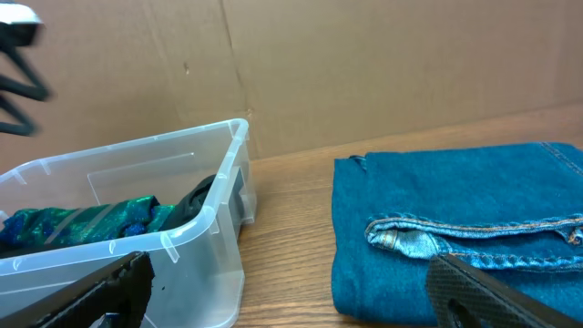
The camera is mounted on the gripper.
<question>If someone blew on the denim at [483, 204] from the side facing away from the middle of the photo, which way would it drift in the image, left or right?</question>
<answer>Left.</answer>
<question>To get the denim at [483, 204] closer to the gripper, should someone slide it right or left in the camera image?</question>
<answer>Left.</answer>
